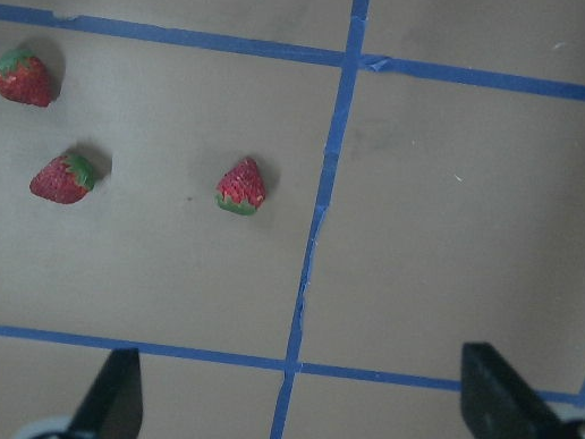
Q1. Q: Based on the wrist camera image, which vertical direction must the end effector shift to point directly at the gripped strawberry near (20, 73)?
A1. Up

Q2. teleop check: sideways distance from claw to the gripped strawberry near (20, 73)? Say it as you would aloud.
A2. Left: fifteen centimetres

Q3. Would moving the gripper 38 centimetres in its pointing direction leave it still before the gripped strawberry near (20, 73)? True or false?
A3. False

